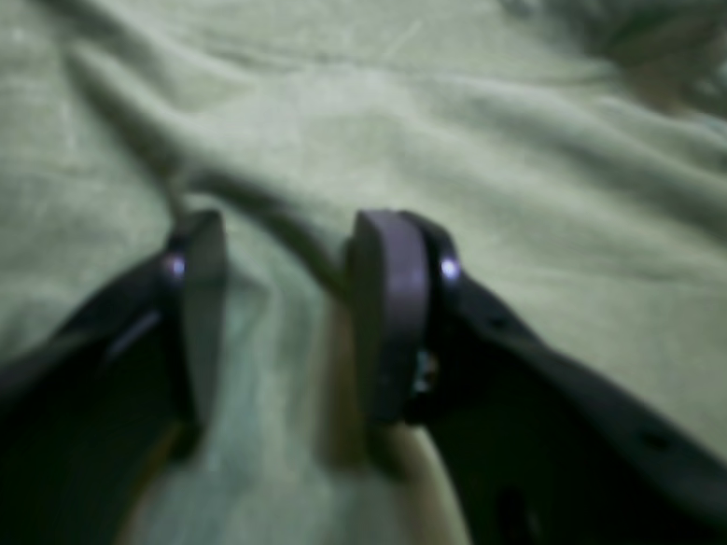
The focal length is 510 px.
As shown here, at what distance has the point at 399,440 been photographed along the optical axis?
0.11 m

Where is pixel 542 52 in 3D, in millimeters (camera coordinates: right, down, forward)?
(55, -69, 167)

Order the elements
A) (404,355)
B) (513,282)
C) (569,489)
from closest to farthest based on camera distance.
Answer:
(569,489) < (404,355) < (513,282)

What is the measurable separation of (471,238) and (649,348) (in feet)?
0.17

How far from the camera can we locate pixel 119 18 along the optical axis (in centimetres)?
12.9

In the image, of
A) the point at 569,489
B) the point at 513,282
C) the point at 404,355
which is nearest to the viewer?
the point at 569,489

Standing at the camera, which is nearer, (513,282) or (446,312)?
(446,312)

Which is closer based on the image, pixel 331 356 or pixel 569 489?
pixel 569 489

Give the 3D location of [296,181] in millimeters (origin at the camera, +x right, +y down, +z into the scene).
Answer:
(-16, -22, 120)

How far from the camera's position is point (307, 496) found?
4.22 inches

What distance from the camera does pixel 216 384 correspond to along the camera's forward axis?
0.349 ft

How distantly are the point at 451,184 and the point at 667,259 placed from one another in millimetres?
62

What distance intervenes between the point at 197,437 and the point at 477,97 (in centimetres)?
12.0

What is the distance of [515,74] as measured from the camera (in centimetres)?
16.3

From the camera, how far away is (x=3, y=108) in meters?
0.11

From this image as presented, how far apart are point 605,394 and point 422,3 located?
138 mm

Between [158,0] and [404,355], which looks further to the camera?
[158,0]

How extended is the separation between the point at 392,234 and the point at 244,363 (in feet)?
0.15

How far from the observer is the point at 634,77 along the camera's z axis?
17.1 cm

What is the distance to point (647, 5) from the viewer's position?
16.3 centimetres

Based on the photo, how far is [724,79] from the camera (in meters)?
0.17

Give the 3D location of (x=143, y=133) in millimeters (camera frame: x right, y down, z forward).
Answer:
(-54, -34, 118)

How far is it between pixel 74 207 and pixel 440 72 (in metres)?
0.11
